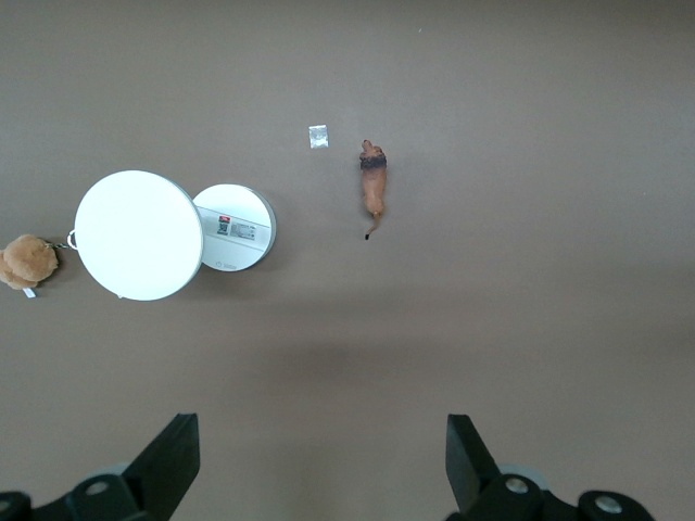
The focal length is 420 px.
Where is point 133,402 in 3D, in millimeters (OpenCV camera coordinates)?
(-331, 208, 634)

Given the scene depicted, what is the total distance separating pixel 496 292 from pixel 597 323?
0.160 meters

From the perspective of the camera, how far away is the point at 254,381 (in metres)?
0.629

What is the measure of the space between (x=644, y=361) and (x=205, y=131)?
28.39 inches

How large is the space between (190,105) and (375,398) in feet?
1.623

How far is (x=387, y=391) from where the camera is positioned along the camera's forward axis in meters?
0.631

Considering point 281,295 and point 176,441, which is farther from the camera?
point 281,295

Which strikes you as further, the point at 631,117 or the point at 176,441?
the point at 631,117

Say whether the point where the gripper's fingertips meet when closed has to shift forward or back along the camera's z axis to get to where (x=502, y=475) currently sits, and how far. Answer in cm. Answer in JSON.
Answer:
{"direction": "back", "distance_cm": 5.2}

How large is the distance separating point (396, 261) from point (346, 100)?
0.761 feet

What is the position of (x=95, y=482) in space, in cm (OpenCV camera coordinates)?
(-6.4, 5.4, 10.4)

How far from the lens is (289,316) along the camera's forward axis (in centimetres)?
61.5

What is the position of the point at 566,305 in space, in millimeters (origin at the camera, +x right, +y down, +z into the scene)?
(315, 59, 613)

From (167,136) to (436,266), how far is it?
16.40 inches

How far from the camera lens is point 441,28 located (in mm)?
557

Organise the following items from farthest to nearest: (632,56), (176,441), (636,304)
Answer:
(636,304) > (632,56) > (176,441)

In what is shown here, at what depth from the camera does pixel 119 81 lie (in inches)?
22.32

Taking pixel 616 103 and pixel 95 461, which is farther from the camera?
pixel 95 461

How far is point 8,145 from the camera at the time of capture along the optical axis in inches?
22.82

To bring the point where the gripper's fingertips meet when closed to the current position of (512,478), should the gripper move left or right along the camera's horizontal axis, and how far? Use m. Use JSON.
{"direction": "right", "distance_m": 0.052}

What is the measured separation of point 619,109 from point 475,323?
0.357 m

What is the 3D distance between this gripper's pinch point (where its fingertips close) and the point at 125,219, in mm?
300

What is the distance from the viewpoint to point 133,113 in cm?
57.3

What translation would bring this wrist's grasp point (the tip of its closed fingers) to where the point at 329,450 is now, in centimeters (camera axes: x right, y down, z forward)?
(-2.2, 22.4, 48.1)

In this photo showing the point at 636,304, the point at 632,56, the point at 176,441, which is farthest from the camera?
the point at 636,304

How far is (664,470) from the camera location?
2.133ft

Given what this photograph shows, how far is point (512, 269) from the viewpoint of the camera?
1.985 ft
